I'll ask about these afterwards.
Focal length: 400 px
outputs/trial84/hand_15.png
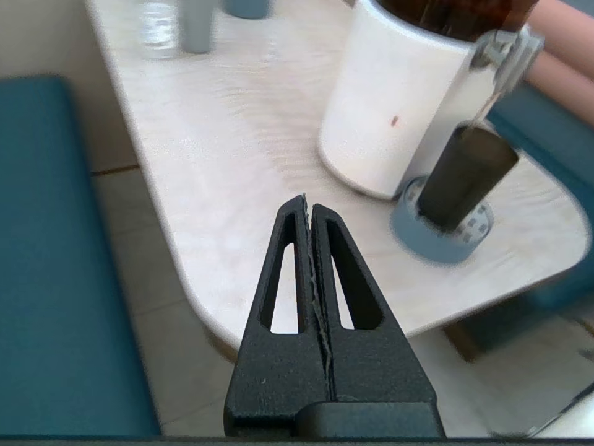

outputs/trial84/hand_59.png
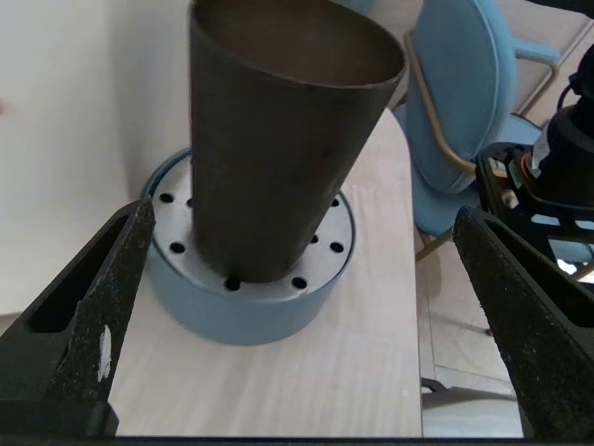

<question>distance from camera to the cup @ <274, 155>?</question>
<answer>Roughly 137 mm.</answer>
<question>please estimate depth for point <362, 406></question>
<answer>Roughly 221 mm.</answer>
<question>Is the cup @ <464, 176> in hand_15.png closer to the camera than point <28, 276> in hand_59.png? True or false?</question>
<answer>False.</answer>
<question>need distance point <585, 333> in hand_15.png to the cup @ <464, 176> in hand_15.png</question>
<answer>Roughly 1308 mm.</answer>
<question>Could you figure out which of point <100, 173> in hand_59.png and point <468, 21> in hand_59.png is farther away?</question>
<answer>Point <468, 21> in hand_59.png.</answer>
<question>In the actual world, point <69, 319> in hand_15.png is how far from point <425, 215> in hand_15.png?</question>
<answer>Roughly 603 mm.</answer>
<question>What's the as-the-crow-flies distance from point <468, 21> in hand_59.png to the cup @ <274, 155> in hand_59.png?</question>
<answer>Roughly 730 mm.</answer>
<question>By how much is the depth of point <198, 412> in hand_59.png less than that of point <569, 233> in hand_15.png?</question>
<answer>440 mm.</answer>
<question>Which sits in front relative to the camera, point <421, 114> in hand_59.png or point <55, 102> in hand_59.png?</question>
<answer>Point <55, 102> in hand_59.png.</answer>
